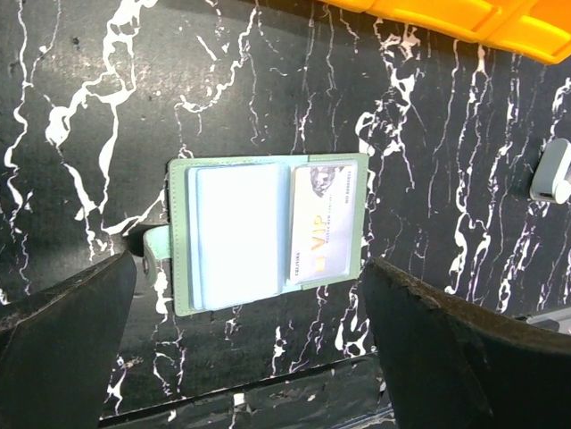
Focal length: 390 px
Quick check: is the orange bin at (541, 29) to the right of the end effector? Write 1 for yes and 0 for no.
1
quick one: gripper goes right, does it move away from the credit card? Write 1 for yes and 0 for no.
0
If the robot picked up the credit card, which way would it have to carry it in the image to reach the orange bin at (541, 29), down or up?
Up.
